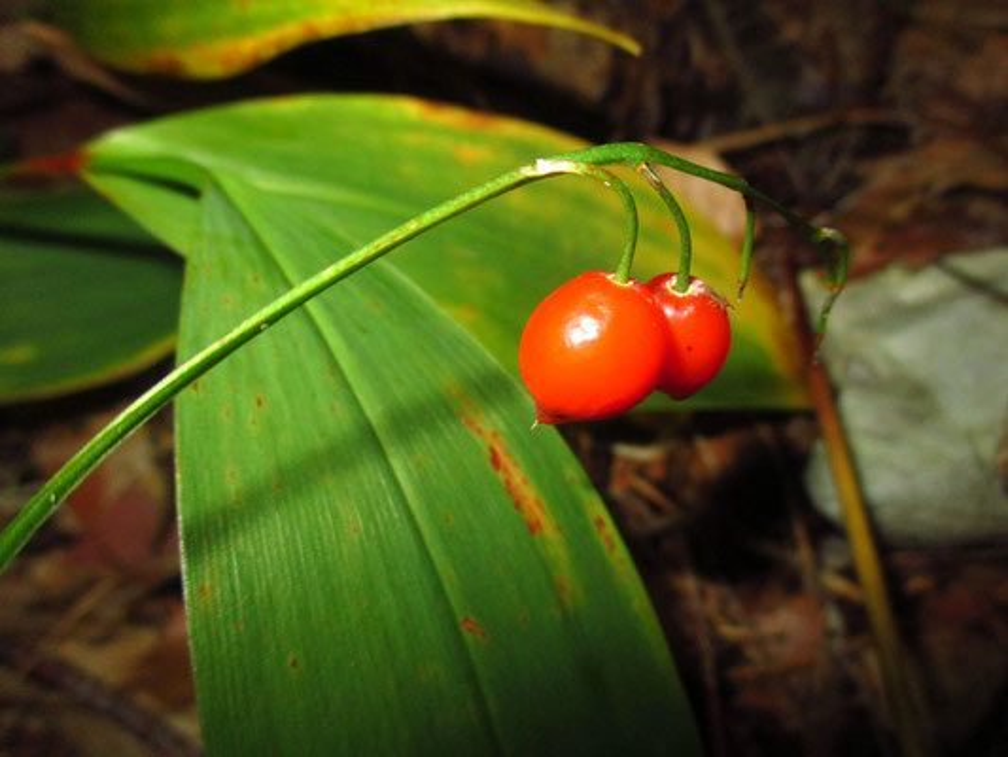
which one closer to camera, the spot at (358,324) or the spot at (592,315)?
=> The spot at (592,315)
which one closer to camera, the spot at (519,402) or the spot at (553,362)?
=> The spot at (553,362)
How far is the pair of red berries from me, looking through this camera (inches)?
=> 2.1 in
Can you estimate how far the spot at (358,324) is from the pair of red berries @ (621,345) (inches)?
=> 1.2 in
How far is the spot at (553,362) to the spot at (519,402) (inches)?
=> 0.9 in
